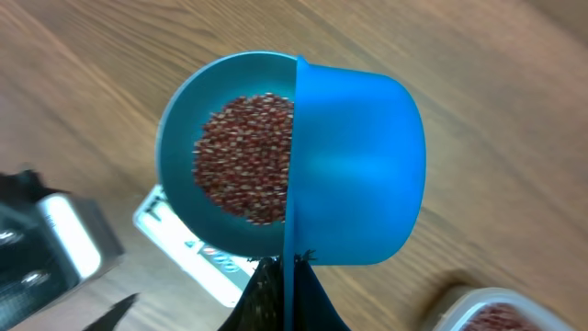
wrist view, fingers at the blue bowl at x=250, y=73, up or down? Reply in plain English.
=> In the picture, up.
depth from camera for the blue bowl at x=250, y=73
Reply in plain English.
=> Roughly 26.8 centimetres from the viewpoint.
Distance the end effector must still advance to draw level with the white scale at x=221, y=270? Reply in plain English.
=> The white scale at x=221, y=270: 17.2 centimetres.
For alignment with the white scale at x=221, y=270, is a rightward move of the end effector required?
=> No.
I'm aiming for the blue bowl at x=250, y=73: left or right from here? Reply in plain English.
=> It's left for the blue bowl at x=250, y=73.
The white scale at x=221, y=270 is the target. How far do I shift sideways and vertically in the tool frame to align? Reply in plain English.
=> Go 7.6 centimetres left and 16.6 centimetres down.
